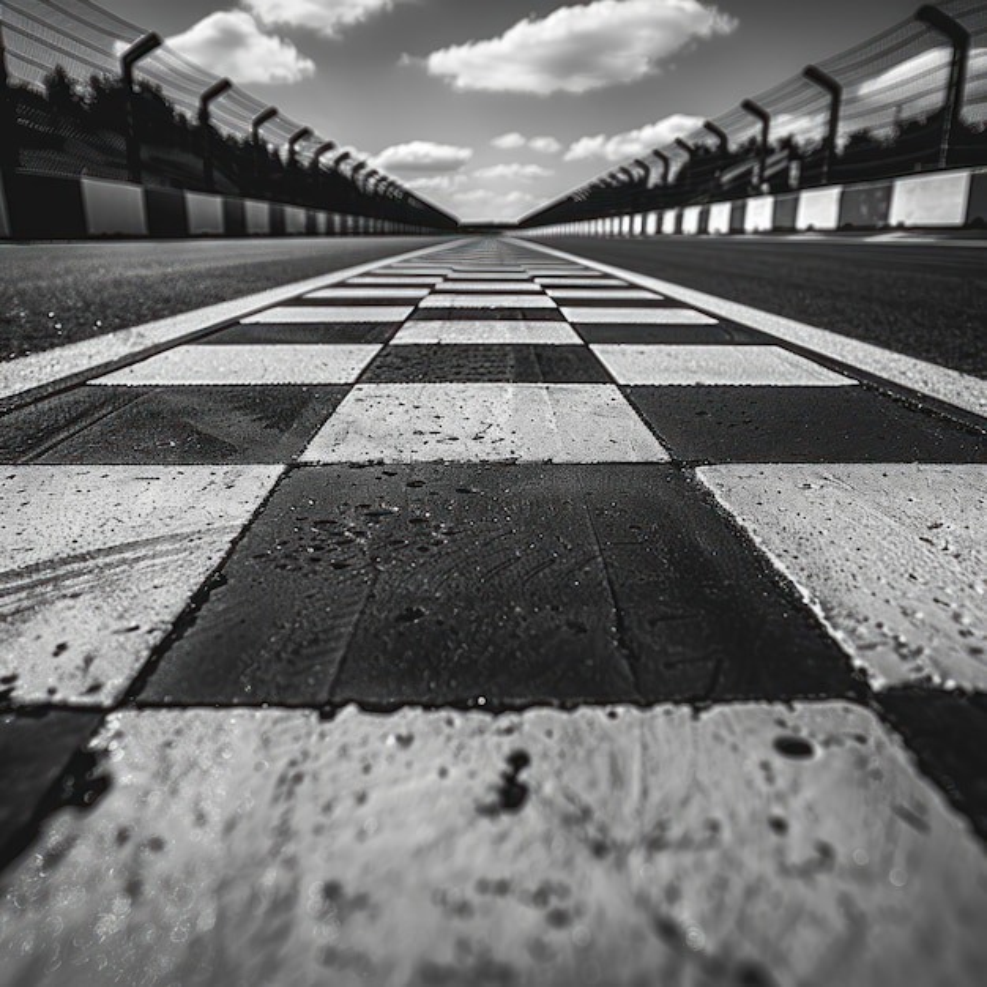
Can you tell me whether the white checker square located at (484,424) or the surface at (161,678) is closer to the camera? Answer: The surface at (161,678).
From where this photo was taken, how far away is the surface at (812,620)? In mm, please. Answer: Roughly 898 mm.
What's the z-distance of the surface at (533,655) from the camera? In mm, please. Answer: Roughly 883 mm.
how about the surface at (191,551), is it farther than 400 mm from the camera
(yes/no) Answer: Yes.
